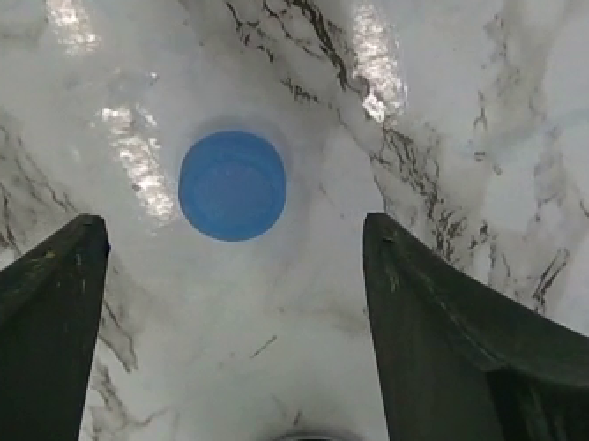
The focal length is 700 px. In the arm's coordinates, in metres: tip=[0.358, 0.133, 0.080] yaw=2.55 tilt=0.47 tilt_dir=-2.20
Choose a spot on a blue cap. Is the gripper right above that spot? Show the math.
Blue cap: pixel (233, 179)
Where the gripper would land: (236, 121)
Offset right in the picture ≈ -0.002 m
Offset up in the picture ≈ -0.016 m
Picture right, in the arm's axes = (cos(yaw), sin(yaw)) = (cos(2.55), sin(2.55)) = (-0.830, 0.558)
Picture up, in the arm's axes = (-sin(yaw), cos(yaw)) = (-0.558, -0.830)
Move = offset right × picture right + offset up × picture up = -0.002 × (-0.830, 0.558) + (-0.016) × (-0.558, -0.830) = (0.011, 0.012) m
New position = tip + move = (0.358, 0.133) + (0.011, 0.012) = (0.369, 0.145) m
Distance to move = √(0.011² + 0.012²) = 0.016 m
Lined up (within 0.02 m)? 0.016 < 0.02, so yes
